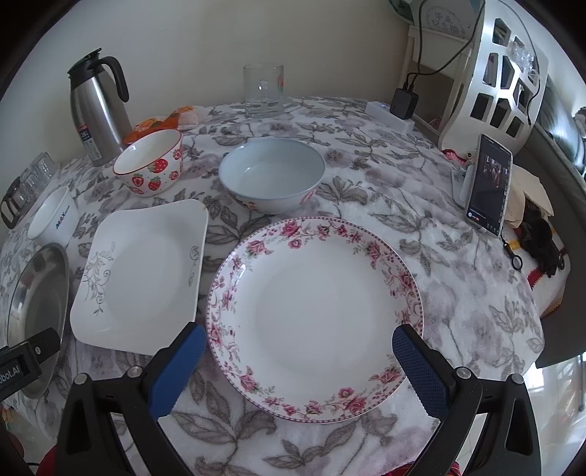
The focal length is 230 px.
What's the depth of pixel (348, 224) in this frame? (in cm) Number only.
21
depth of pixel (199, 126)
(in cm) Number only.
37
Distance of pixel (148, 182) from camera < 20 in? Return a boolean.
true
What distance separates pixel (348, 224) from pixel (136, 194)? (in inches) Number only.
12
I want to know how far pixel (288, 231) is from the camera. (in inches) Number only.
9
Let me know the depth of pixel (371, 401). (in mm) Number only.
135
